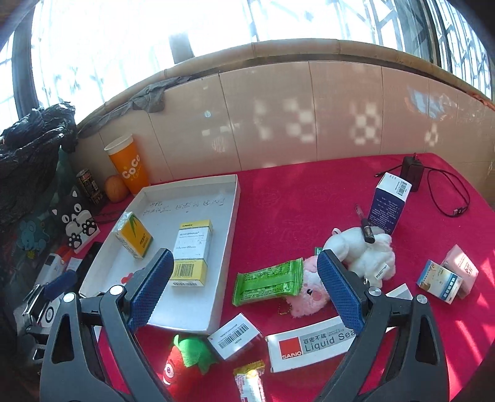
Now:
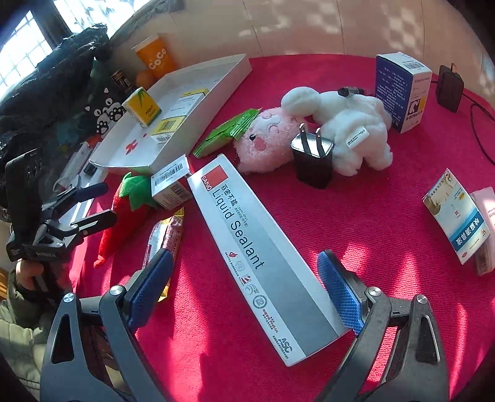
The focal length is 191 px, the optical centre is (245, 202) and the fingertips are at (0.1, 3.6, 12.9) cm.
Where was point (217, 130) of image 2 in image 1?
[255, 279]
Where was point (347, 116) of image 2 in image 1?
[372, 257]
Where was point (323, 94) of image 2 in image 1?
[348, 238]
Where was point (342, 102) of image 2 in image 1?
[365, 245]
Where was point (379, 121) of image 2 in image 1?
[392, 253]
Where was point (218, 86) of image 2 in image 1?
[230, 224]
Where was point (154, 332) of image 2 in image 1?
out of view
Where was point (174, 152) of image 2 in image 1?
[217, 307]
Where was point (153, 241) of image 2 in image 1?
[248, 394]
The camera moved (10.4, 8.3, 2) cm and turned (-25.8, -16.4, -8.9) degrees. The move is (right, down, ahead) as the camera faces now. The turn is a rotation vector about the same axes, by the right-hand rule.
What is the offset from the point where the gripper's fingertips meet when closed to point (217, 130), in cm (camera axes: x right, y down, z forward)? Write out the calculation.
Match in image 1: (255, 279)
Lens distortion: small
Corrected for the turn = (255, 279) rotated by (25.8, 16.4, 8.9) degrees = (305, 195)
Disparity in x = 305 - 217 = 88 px
Pixels from centre = 305 - 245 = 60 px
Depth = (focal length * move right - pixels from centre * move ahead) / disparity = (191 * 10.4 - 60 * 2) / 88 = (1986.4 - 120) / 88 = 1866.4 / 88 = 21.2 cm
Right of the camera ≈ -3.3 cm
Down from the camera ≈ -8.5 cm
Offset = (right, down, depth) - fingertips = (-3.3, -8.5, 21.2) - (0.1, 3.6, 12.9) = (-3.4, -12.1, 8.3) cm
Is that point where the fingertips would close? no
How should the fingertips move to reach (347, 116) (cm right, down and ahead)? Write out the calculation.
Match in image 1: (372, 257)
Lens distortion: too large to triangulate
Depth ≈ 12.2 cm
Right of the camera ≈ 7.9 cm
Down from the camera ≈ -6.7 cm
Offset = (right, down, depth) - fingertips = (7.9, -6.7, 12.2) - (0.1, 3.6, 12.9) = (7.8, -10.3, -0.7) cm
Is that point where the fingertips would close? no
